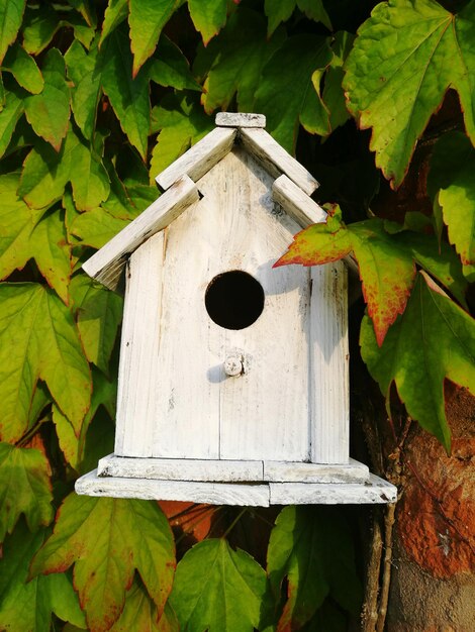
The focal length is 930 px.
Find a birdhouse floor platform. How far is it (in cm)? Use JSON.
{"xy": [236, 482], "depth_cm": 54.2}
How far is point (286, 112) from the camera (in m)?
0.633
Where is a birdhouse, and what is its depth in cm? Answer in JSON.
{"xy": [230, 337], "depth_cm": 57.2}
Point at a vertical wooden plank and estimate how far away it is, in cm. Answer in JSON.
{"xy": [139, 350], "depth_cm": 57.0}
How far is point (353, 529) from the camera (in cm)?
69.4
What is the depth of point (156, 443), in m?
0.561
